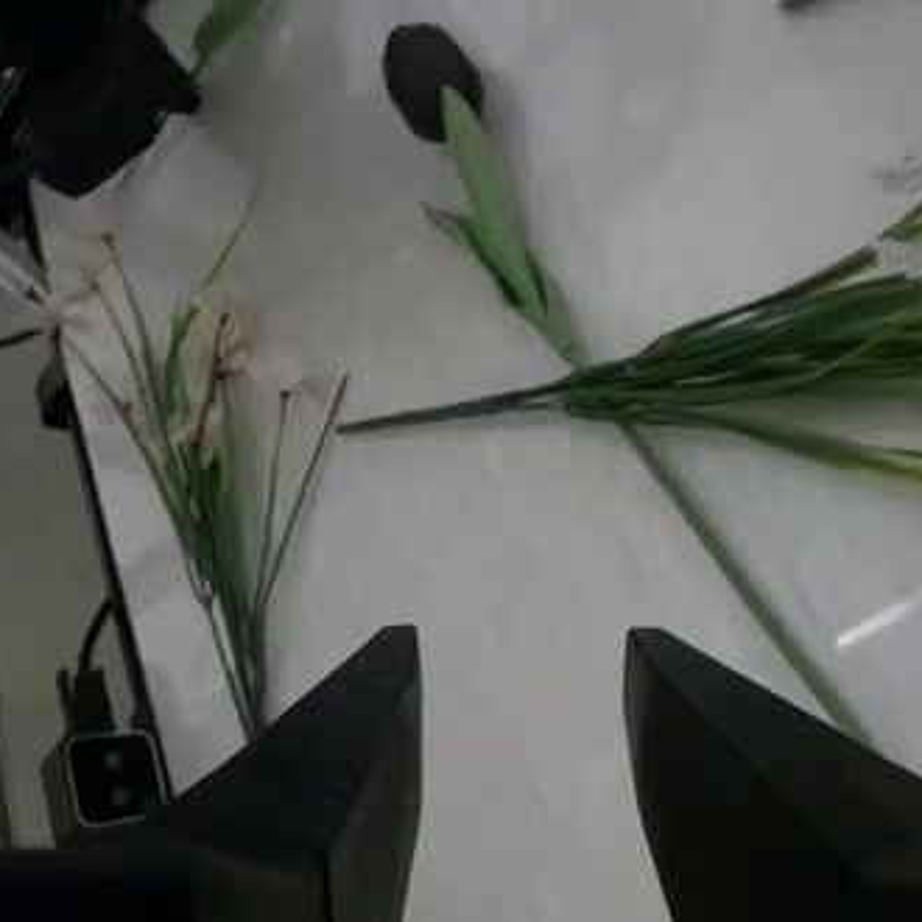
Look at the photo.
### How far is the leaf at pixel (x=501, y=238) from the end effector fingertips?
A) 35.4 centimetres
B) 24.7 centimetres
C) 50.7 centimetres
B)

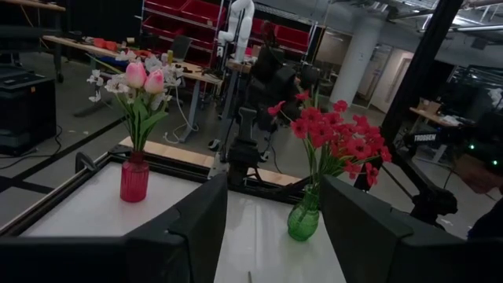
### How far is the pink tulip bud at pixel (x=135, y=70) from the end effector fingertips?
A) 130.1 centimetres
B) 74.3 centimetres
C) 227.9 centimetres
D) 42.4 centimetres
D)

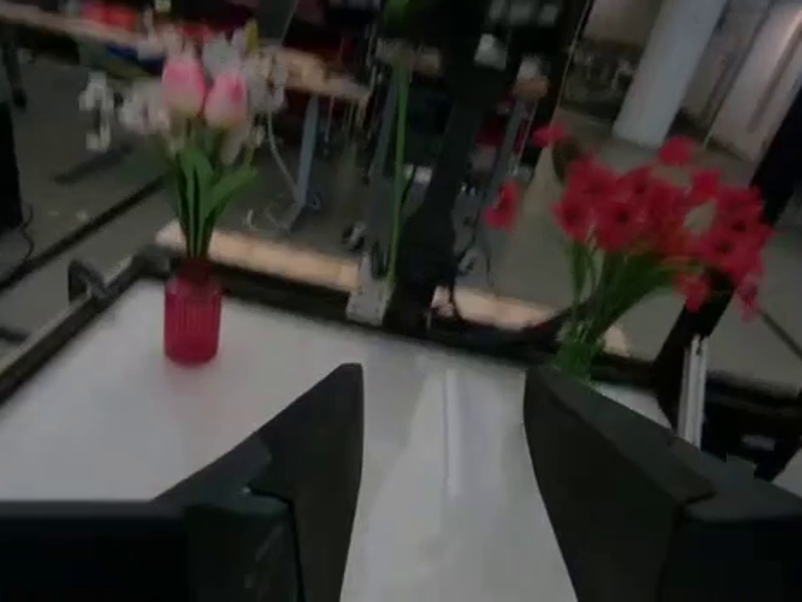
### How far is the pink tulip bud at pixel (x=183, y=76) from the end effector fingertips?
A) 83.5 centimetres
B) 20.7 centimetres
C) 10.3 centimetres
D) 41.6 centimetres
D)

